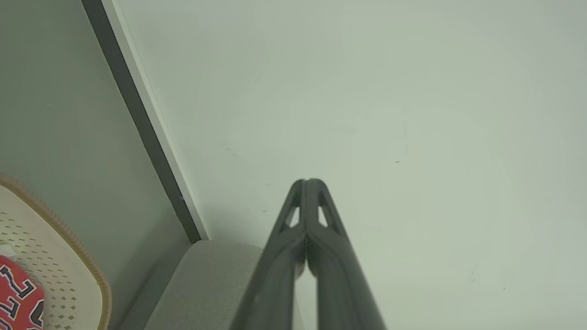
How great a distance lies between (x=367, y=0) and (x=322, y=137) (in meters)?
0.19

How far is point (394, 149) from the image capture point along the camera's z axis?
0.44m

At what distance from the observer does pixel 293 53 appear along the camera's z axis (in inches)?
16.30

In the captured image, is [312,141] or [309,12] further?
[312,141]

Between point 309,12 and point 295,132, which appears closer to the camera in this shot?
point 309,12

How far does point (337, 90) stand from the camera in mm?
422

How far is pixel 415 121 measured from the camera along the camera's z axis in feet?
1.36

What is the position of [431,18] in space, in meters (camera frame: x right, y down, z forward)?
(0.170, -0.181, 0.360)

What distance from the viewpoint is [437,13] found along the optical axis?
35.8 cm

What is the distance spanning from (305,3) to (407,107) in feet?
0.63

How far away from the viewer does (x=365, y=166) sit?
0.47 meters

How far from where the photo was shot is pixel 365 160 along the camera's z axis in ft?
1.51

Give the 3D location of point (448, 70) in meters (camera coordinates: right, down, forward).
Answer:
(0.204, -0.125, 0.383)

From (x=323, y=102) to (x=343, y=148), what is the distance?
0.08 meters

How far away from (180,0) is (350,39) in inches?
9.40

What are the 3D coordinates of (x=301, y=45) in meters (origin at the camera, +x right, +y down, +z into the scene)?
(0.013, -0.162, 0.407)

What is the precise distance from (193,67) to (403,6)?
12.01 inches

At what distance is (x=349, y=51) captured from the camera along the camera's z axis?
39.7cm

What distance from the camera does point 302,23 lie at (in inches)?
15.52
